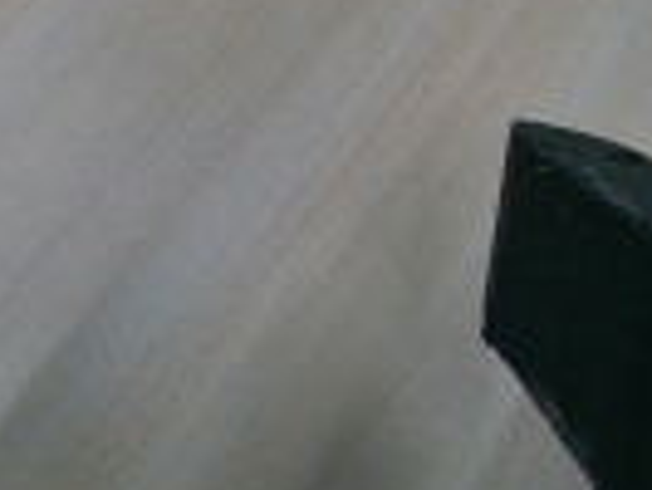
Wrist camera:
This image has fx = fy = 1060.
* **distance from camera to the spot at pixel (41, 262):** 133 mm.
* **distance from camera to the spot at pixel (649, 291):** 87 mm.
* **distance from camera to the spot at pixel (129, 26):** 146 mm.
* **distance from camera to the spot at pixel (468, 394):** 133 mm.
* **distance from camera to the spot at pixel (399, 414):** 131 mm.
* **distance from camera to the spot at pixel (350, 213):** 140 mm.
